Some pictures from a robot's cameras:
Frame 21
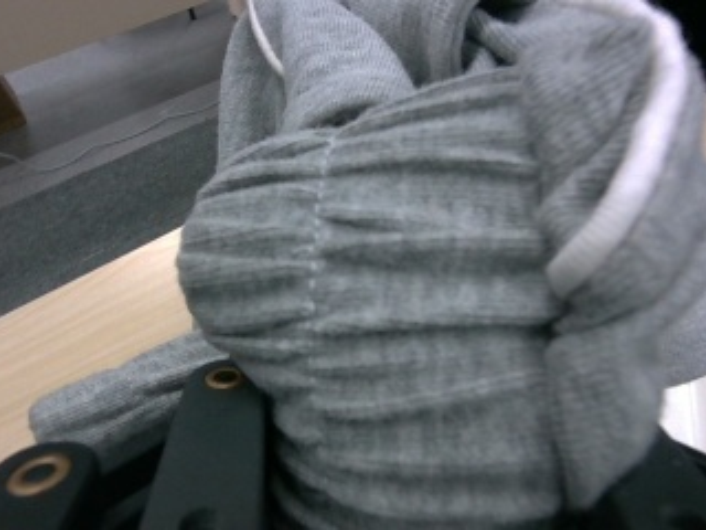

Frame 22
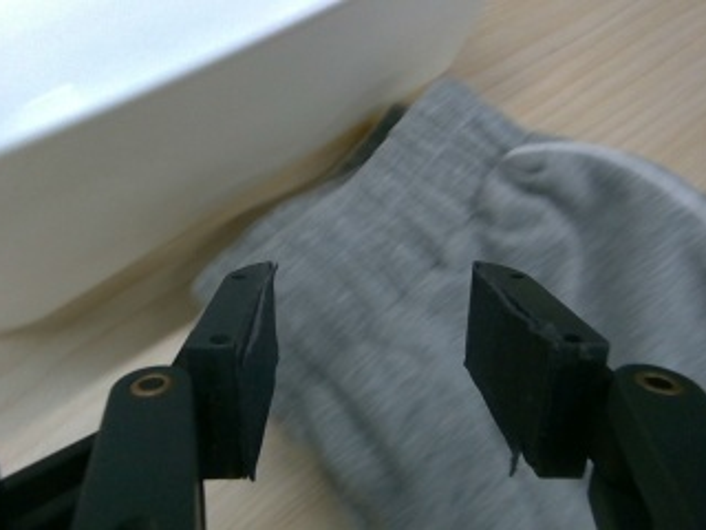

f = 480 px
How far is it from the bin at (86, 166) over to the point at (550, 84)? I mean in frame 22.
The distance from the bin at (86, 166) to the point at (550, 84) is 23.7 cm.
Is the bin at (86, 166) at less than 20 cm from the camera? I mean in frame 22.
yes
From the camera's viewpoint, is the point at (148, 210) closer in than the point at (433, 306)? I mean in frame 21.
no
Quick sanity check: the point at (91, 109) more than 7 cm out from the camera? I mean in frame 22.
yes
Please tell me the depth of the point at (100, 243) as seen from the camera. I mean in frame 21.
The scene depth at the point at (100, 243) is 133.0 cm.
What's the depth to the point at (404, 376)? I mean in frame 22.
The point at (404, 376) appears at a camera distance of 17.5 cm.
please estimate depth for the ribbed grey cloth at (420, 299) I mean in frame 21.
The scene depth at the ribbed grey cloth at (420, 299) is 6.3 cm.
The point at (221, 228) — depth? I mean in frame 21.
By my estimate, the point at (221, 228) is 7.3 cm from the camera.
